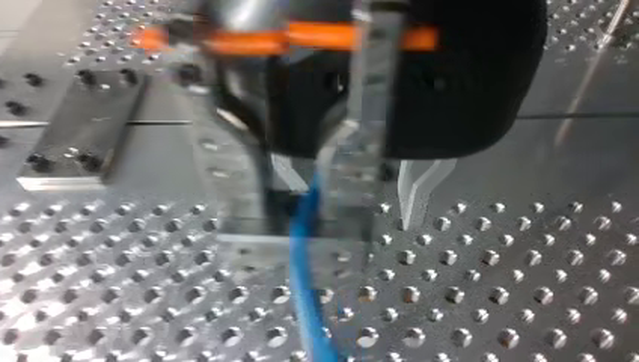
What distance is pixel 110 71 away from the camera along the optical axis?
322 millimetres

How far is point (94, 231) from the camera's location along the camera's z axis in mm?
243

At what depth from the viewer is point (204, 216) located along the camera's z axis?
24.6 cm

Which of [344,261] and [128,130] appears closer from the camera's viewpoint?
[344,261]

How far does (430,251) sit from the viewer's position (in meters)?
0.23

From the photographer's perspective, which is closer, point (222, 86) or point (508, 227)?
point (222, 86)

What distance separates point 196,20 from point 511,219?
212 millimetres

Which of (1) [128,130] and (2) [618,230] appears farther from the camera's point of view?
(1) [128,130]

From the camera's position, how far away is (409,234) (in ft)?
0.77

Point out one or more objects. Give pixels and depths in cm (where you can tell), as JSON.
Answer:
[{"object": "blue cable", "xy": [305, 287]}, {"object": "bolted metal plate", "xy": [83, 136], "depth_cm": 28.2}]

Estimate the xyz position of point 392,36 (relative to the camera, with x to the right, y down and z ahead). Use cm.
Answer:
(0.9, -2.1, 6.2)

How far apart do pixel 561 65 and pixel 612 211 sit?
0.405 ft

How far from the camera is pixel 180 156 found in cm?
27.5

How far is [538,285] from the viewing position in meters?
0.21

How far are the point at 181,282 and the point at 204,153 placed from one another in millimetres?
162

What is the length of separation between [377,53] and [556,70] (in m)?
0.29

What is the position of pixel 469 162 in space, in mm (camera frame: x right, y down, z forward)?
(83, -19, 262)

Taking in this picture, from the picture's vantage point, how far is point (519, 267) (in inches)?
8.63
